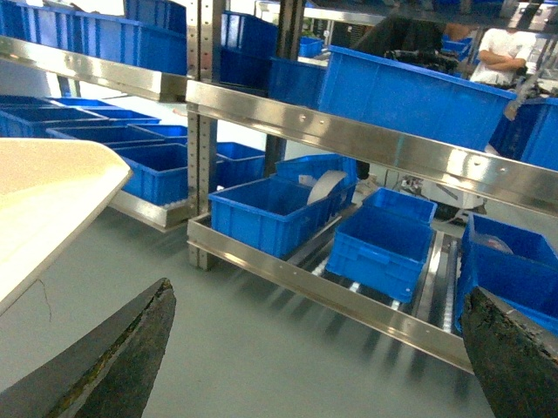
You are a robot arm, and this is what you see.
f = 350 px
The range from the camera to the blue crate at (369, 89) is 92.1 centimeters.
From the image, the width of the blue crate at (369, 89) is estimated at 15.7 centimeters.
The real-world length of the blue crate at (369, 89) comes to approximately 44.6 centimeters.
